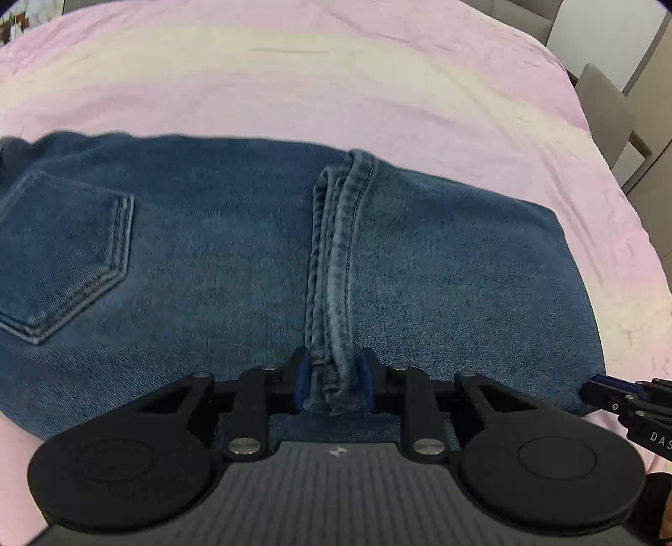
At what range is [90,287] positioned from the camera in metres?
0.141

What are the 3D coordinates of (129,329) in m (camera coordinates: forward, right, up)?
(0.139, -0.113, -0.027)

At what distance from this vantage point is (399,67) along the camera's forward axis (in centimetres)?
42.5

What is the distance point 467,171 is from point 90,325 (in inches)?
14.80

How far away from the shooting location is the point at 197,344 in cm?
14.6

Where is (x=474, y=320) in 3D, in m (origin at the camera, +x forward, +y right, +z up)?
(0.183, 0.085, -0.025)

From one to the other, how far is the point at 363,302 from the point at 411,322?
0.097ft

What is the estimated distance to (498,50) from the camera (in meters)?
0.579

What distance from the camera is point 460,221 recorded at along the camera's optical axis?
0.717 ft

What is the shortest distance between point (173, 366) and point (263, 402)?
0.273 ft

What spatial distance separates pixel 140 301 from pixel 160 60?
39.5 centimetres

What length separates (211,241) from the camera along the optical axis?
0.174m

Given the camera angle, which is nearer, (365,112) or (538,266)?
(538,266)

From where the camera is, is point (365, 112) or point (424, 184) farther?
point (365, 112)

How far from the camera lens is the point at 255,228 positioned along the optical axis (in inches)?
7.27

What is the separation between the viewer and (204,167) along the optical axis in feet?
0.683

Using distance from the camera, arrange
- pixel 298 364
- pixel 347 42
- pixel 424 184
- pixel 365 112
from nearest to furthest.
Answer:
pixel 298 364
pixel 424 184
pixel 365 112
pixel 347 42

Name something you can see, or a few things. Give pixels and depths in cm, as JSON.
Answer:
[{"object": "jeans", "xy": [209, 251], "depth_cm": 17.1}]
